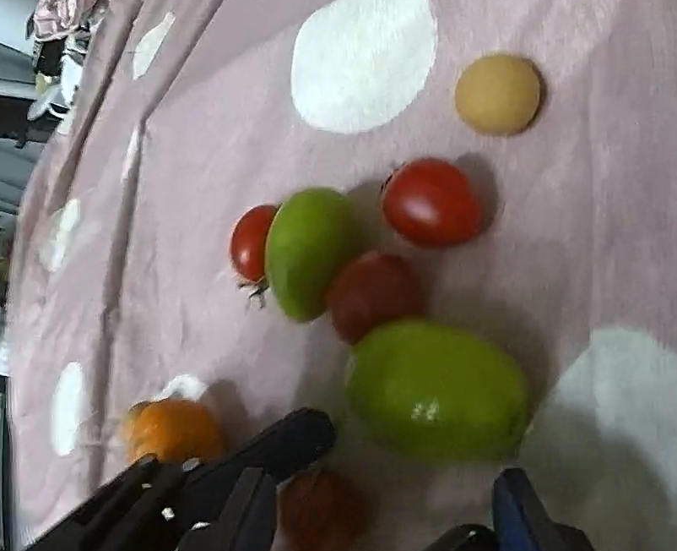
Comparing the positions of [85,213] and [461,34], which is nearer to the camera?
[461,34]

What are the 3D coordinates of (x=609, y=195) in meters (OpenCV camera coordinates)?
(0.066, -0.022, 0.114)

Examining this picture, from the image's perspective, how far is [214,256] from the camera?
0.783 ft

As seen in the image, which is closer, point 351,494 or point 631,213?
point 631,213

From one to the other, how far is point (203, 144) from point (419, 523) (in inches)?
8.06

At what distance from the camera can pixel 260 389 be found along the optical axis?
20.1 centimetres

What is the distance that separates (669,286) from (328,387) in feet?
0.386

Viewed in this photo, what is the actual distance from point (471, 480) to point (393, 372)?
0.040 metres

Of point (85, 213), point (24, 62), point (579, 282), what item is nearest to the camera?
point (579, 282)

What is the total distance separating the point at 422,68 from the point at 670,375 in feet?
0.448

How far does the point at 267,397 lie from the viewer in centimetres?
19.6

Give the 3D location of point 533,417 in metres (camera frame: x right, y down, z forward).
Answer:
(0.049, 0.035, 0.120)

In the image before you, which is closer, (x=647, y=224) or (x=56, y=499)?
(x=647, y=224)

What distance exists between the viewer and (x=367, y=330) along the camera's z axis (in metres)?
0.150

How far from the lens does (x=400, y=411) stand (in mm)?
119

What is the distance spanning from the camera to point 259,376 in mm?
203

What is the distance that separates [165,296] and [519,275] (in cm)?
18.9

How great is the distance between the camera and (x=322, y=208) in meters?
0.168

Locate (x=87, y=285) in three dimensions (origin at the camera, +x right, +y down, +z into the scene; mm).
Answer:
(-193, 2, 365)

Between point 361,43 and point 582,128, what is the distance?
93 millimetres

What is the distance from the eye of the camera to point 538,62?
14.6cm

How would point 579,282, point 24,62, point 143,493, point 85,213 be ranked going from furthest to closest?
point 24,62 → point 85,213 → point 143,493 → point 579,282

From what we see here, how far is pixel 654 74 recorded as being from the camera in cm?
10.0
